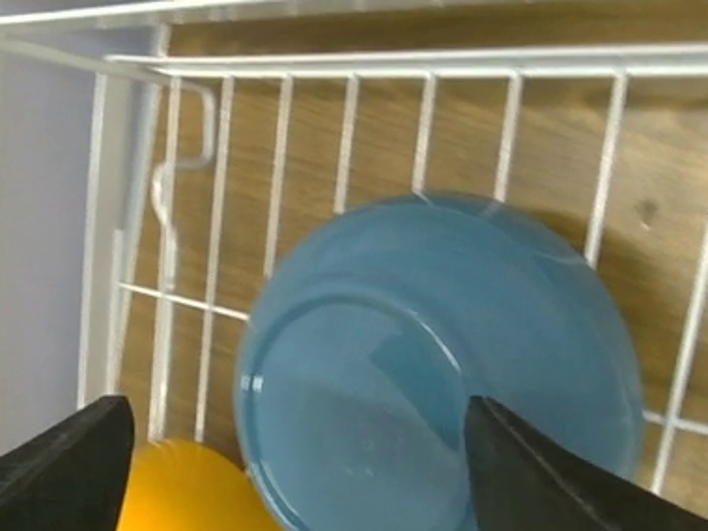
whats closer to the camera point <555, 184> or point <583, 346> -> point <583, 346>
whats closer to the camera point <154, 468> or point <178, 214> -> point <154, 468>
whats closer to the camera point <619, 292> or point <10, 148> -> point <619, 292>
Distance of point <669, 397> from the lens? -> approximately 8.6 inches
